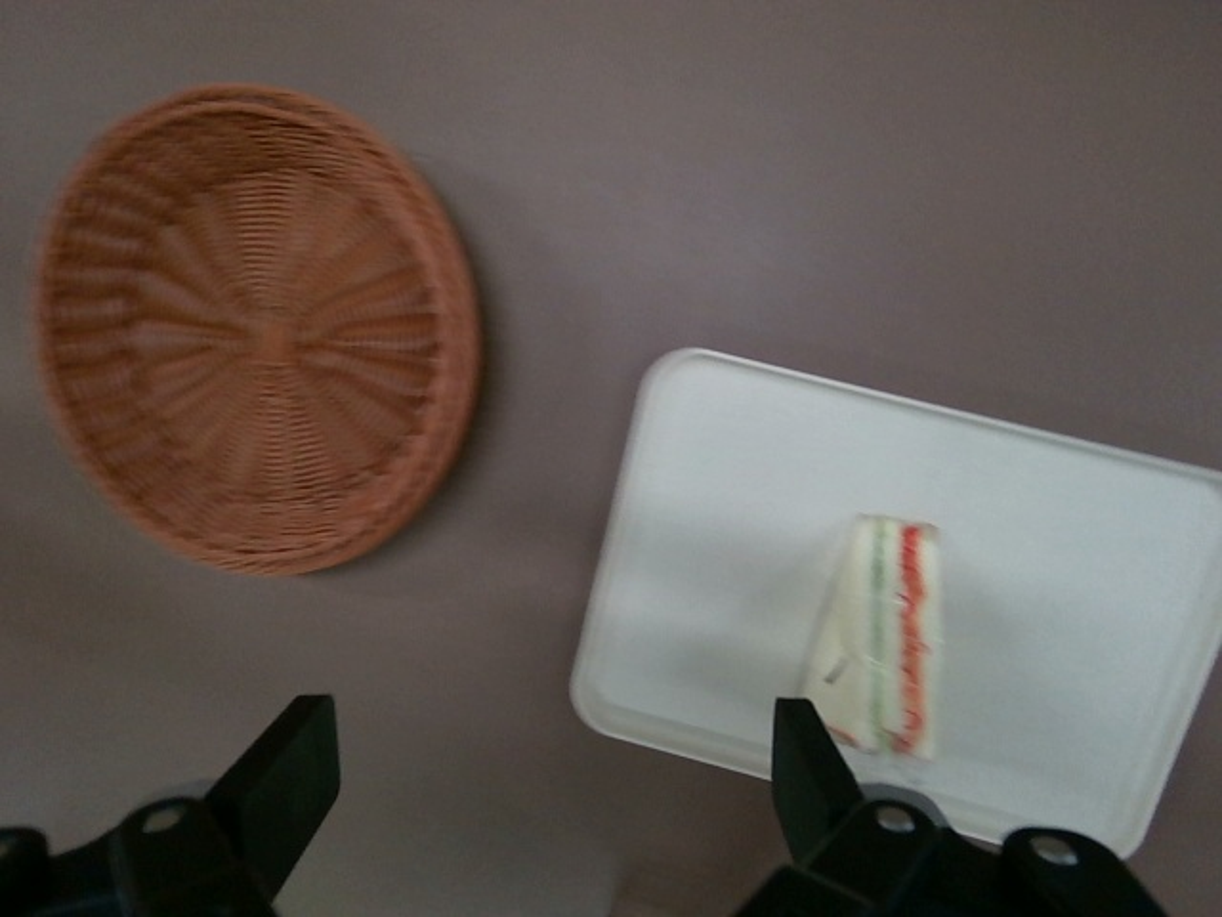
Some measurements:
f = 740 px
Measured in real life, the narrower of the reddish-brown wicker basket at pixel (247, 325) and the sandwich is the sandwich.
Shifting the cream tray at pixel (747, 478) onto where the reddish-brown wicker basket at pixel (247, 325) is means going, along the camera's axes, 13.0 in left, 4.0 in up and 0.6 in forward.
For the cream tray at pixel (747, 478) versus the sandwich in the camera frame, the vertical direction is up.
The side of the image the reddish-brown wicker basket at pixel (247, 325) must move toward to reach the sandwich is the right.
